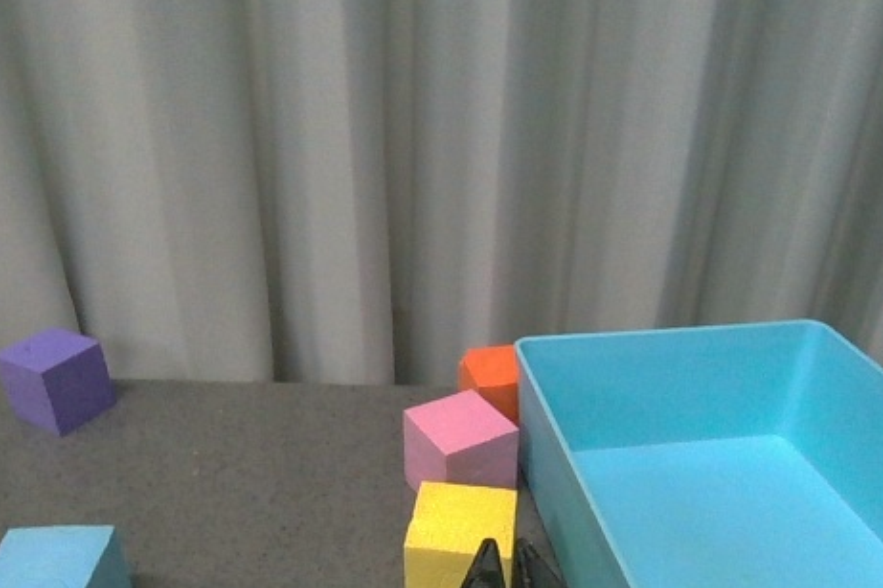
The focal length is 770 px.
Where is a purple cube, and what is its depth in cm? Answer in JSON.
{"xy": [52, 374], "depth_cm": 60.6}
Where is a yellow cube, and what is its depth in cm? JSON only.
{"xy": [456, 518], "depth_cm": 43.6}
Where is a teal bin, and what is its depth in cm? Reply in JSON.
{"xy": [786, 537], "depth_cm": 51.5}
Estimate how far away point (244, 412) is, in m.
0.66
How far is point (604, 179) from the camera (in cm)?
63.9
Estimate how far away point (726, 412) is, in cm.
60.2
